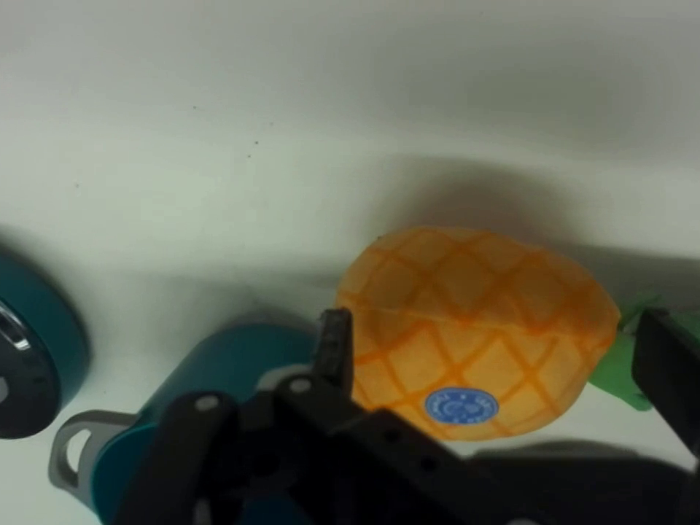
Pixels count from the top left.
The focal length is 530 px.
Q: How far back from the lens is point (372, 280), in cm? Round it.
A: 18cm
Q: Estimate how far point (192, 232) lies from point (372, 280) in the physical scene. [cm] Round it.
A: 12cm
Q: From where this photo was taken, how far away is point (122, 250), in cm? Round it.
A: 28cm
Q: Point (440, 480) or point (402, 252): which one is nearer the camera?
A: Point (440, 480)
